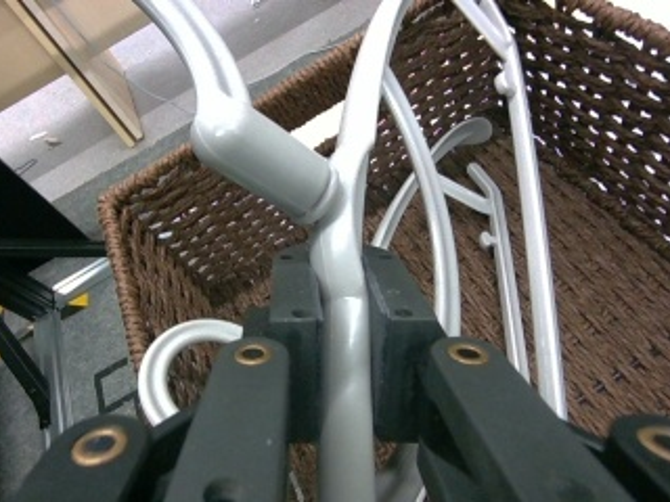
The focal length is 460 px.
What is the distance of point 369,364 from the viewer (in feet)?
0.279

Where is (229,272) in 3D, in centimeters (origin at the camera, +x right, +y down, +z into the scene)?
(-7.7, 1.6, 32.2)

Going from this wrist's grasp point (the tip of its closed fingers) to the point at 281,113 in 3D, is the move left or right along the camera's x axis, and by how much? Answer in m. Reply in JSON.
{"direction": "left", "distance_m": 0.030}

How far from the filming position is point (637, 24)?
205mm

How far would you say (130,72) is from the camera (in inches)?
74.99

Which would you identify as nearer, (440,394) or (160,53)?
(440,394)

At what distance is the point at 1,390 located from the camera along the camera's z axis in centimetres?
120.7

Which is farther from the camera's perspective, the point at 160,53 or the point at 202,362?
the point at 160,53

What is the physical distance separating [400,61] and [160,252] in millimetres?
185

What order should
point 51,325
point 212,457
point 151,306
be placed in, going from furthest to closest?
point 51,325 > point 151,306 > point 212,457

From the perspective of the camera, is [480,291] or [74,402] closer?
[480,291]

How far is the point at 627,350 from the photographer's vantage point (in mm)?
247

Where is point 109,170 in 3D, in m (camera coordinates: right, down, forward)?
(-0.826, -0.296, 1.595)

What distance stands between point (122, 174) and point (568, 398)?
162.4 cm

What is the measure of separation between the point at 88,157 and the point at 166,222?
1673 mm

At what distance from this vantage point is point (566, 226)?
28.8 cm

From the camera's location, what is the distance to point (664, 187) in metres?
0.242

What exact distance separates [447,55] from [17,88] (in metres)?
1.488

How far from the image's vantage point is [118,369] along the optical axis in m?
1.148

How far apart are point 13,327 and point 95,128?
850mm

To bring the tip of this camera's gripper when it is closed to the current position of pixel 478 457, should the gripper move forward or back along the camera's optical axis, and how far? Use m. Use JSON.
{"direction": "back", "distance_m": 0.057}

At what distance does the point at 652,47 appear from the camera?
8.00 inches

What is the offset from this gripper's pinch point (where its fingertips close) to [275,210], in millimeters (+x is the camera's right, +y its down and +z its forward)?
(-40, -35, 193)

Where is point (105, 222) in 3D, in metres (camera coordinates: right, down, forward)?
(-0.123, -0.015, 0.232)

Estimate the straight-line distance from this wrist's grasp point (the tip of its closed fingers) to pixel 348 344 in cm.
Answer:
3.1

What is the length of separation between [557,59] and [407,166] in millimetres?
113

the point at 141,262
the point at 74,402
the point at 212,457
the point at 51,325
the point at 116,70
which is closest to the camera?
the point at 212,457
